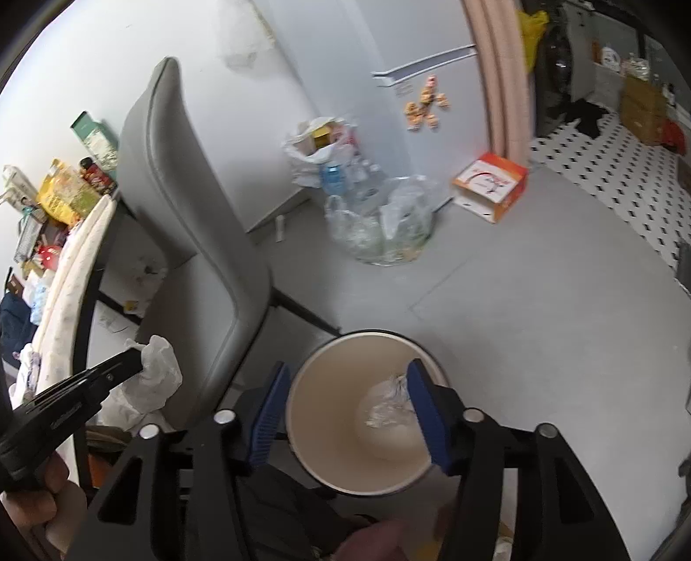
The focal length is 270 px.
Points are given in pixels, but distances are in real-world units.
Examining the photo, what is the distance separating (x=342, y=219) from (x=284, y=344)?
48.7 cm

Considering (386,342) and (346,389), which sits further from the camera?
(346,389)

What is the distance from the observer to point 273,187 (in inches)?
47.48

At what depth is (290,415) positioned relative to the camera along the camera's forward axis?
362mm

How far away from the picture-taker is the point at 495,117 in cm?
77.4

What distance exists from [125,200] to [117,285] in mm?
689

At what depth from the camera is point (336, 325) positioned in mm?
899

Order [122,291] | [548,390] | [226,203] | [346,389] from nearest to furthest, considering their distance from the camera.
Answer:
[226,203] → [346,389] → [548,390] → [122,291]

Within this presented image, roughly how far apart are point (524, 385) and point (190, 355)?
0.84 metres

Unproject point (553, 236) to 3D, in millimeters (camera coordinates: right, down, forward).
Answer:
(756, -171, 754)

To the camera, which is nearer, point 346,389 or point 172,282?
point 346,389

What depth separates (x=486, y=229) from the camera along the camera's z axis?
0.87m

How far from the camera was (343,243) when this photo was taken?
2.981 feet

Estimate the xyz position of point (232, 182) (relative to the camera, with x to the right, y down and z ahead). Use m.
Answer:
(-0.514, -0.451, 1.094)

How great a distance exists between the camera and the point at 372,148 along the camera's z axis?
35.77 inches

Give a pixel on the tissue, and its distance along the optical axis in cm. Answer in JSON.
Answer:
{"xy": [160, 372], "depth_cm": 15.9}

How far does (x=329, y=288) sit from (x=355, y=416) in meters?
0.54

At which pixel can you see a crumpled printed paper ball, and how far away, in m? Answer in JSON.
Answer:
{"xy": [386, 405], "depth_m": 0.506}

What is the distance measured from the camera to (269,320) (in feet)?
3.36

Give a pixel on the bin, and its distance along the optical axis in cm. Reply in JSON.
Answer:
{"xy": [369, 335], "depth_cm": 38.5}
